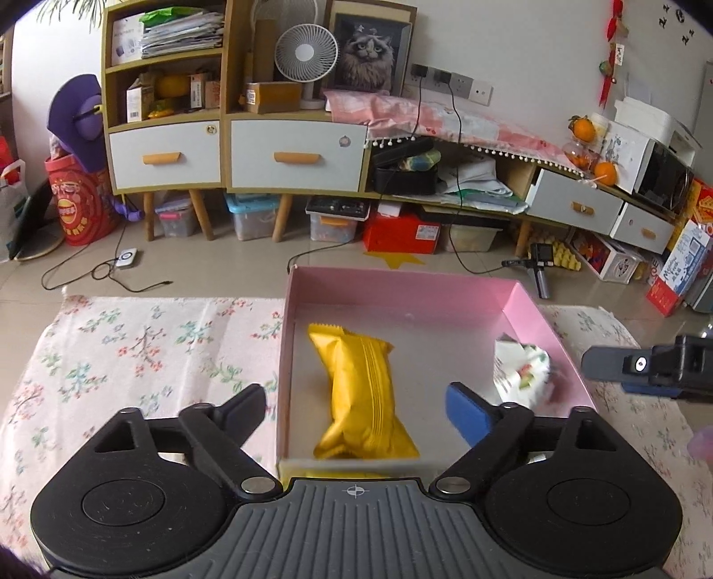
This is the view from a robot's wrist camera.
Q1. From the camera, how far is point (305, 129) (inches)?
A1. 30.3 inches

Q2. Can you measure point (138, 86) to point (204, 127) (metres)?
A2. 0.275 metres

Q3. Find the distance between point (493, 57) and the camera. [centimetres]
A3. 86.5 centimetres

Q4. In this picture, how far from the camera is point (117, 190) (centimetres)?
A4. 78.2 centimetres

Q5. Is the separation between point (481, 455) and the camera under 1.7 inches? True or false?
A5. false

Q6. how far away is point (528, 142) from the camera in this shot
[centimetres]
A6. 87.8 centimetres

